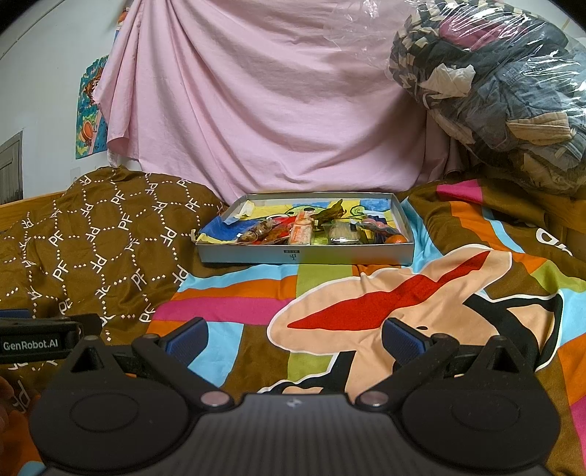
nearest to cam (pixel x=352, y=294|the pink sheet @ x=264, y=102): Pixel x=352, y=294
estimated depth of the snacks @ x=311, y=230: 438 millimeters
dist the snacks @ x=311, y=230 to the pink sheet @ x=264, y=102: 382 millimeters
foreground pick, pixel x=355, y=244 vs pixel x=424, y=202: Pixel x=355, y=244
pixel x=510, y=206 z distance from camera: 358 millimeters
